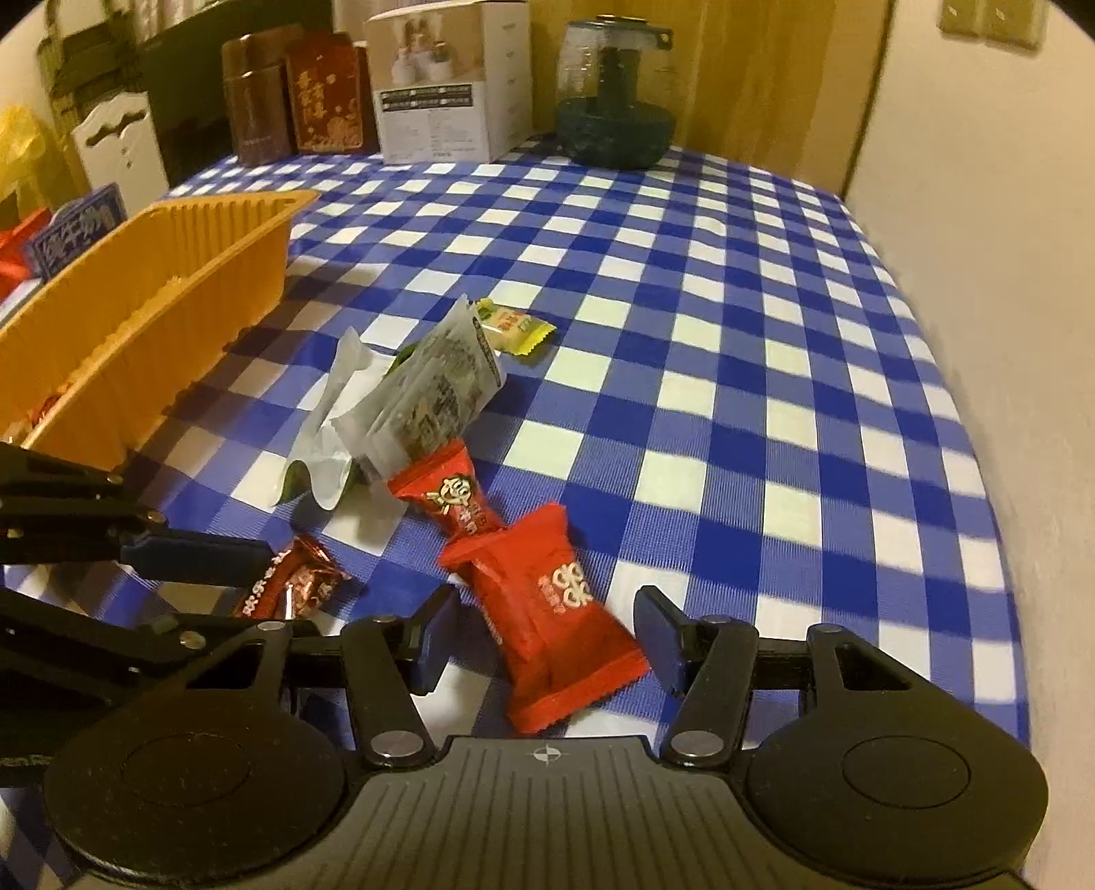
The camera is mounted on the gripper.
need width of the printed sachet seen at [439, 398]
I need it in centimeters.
3.8
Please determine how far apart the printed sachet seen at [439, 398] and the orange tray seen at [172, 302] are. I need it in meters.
0.150
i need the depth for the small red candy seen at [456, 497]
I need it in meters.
0.174
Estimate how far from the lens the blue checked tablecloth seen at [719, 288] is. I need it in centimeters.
30.8
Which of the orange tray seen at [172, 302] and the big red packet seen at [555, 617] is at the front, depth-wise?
big red packet
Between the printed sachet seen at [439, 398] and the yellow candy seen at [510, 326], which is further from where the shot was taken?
yellow candy
